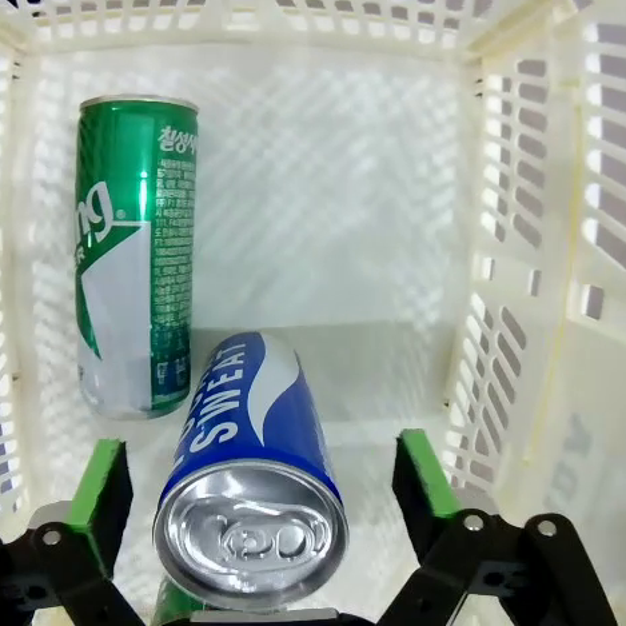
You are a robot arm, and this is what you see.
Can you tell how far the basket at x=443, y=191 is from the camera, in centimeters? No need to be exact. Answer: about 22 cm
Would the can at x=138, y=144 go between two walls 3 cm apart? (yes/no) Answer: no
Tell me the distance from the camera to the can at x=138, y=144. (in centimeters) No need to be exact. Answer: about 17 cm
